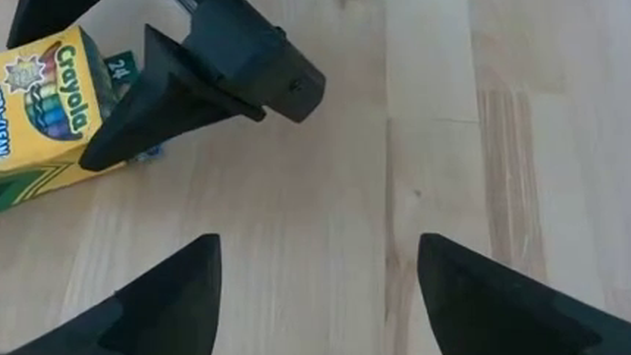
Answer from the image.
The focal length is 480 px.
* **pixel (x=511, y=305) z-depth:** 7 centimetres
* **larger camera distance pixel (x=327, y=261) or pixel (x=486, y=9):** pixel (x=486, y=9)
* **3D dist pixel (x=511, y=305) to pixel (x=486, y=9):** 25 centimetres
